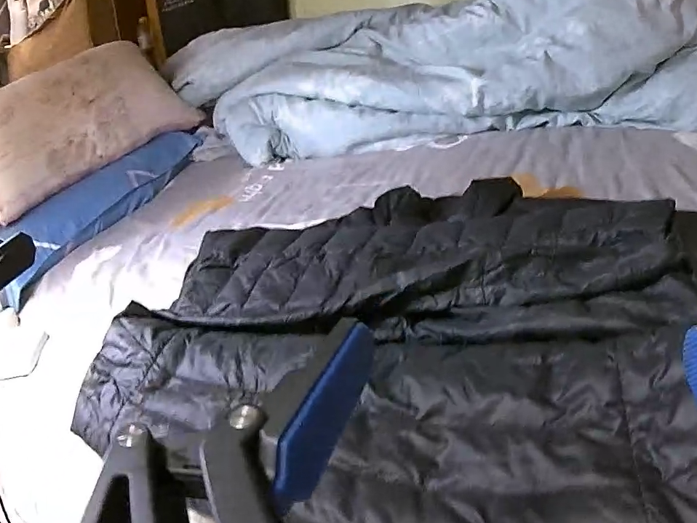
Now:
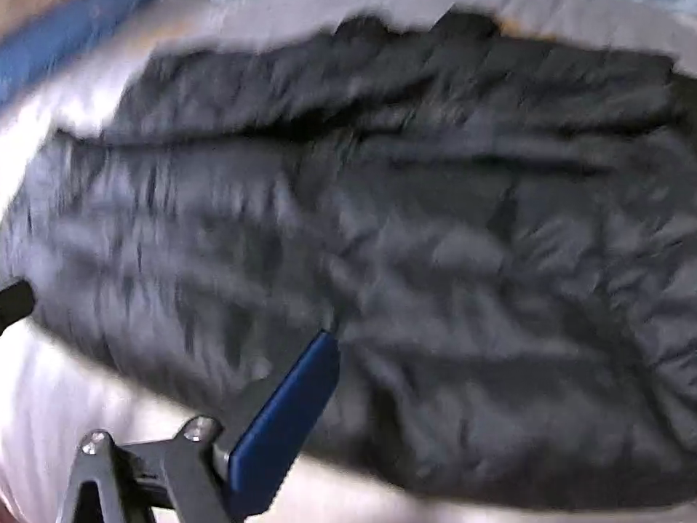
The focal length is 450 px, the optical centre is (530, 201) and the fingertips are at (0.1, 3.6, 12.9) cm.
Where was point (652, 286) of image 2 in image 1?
[661, 422]
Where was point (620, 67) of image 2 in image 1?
[627, 224]
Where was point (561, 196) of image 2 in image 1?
[584, 361]
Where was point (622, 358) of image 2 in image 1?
[641, 480]
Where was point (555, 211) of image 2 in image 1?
[581, 374]
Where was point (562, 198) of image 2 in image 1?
[585, 362]
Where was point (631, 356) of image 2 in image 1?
[649, 477]
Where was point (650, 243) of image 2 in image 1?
[658, 389]
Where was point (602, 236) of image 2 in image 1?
[619, 390]
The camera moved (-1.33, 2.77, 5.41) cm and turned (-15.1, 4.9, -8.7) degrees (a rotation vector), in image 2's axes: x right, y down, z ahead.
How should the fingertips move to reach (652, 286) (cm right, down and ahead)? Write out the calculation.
In image 1: (661, 422)
Lens distortion: too large to triangulate
Estimated depth ≈ 16.1 cm
Right of the camera ≈ 4.5 cm
Down from the camera ≈ 3.2 cm
Offset = (right, down, depth) - fingertips = (4.5, 3.2, 16.1) - (0.1, 3.6, 12.9) = (4.4, -0.4, 3.2) cm
Between the fingers? no
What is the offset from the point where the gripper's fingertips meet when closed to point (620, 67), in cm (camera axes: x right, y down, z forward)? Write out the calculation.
In image 1: (627, 224)
Lens distortion: too large to triangulate
Estimated depth ≈ 31.6 cm
Right of the camera ≈ 6.7 cm
Down from the camera ≈ -9.9 cm
Offset = (right, down, depth) - fingertips = (6.7, -9.9, 31.6) - (0.1, 3.6, 12.9) = (6.6, -13.5, 18.7) cm
Between the fingers? no
